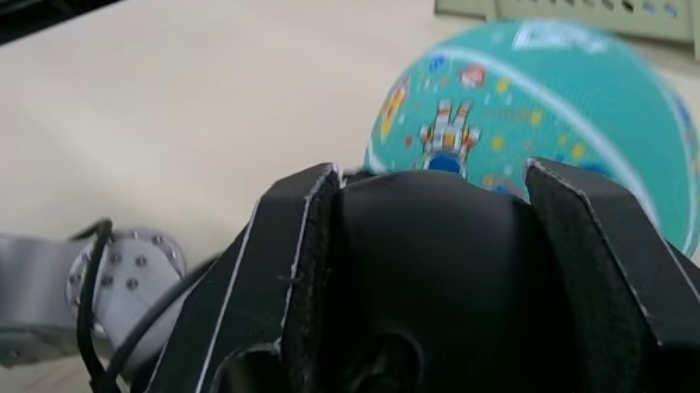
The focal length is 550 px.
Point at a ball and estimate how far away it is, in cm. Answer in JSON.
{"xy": [510, 93], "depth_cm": 23.7}
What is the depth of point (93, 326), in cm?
26.7
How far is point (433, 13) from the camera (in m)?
0.636
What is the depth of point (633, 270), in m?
0.061
